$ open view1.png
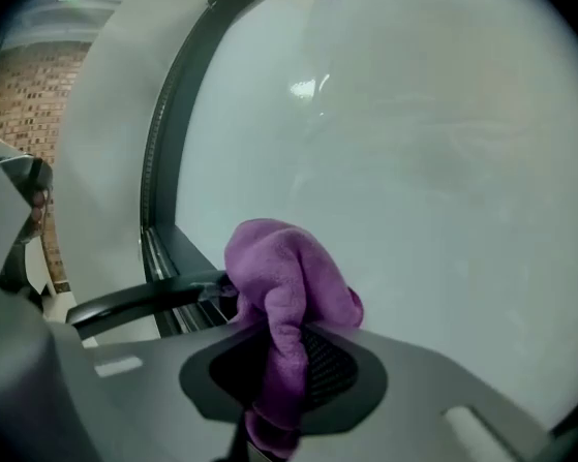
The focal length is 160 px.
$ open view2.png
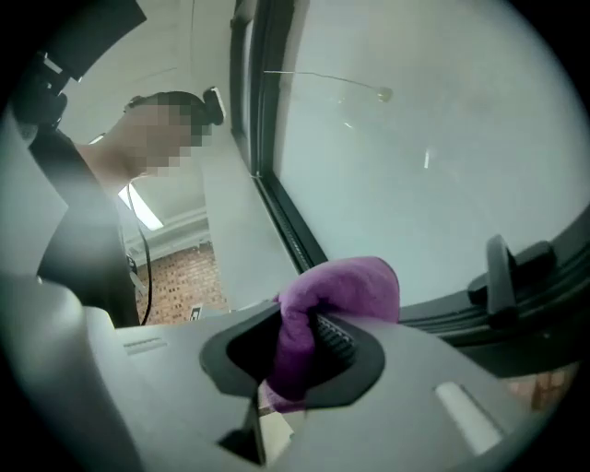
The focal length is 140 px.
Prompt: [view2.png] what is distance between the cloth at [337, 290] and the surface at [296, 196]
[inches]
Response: 19.9

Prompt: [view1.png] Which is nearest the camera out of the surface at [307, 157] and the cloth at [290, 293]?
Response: cloth at [290, 293]

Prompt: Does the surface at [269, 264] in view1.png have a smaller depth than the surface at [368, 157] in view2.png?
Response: yes

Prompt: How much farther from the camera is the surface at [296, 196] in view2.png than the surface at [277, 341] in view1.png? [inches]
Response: 18.8

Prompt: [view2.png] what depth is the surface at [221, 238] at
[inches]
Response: 23.9

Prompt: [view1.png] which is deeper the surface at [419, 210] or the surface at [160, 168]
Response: surface at [160, 168]

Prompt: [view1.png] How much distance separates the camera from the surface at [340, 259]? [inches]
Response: 4.5

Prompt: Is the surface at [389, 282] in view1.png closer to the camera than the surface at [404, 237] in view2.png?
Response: yes

